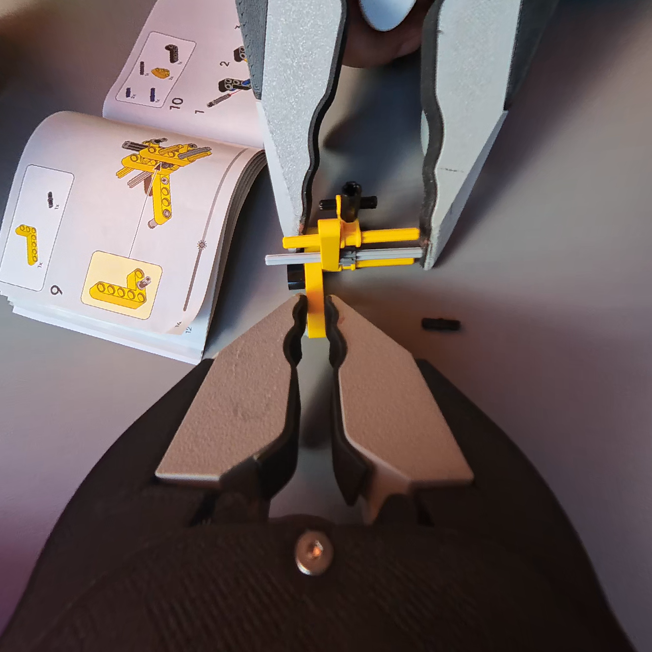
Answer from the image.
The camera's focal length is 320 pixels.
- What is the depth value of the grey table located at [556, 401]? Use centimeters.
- Roughly 14.4 centimeters.
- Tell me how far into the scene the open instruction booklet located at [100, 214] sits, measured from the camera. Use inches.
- Roughly 5.4 inches.
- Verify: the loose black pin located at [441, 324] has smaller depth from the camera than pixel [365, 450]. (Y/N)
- N.
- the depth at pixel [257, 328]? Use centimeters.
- Roughly 10.8 centimeters.
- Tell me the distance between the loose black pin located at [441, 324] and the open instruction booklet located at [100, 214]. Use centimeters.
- Roughly 15.8 centimeters.
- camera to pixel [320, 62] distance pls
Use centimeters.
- Roughly 11.2 centimeters.
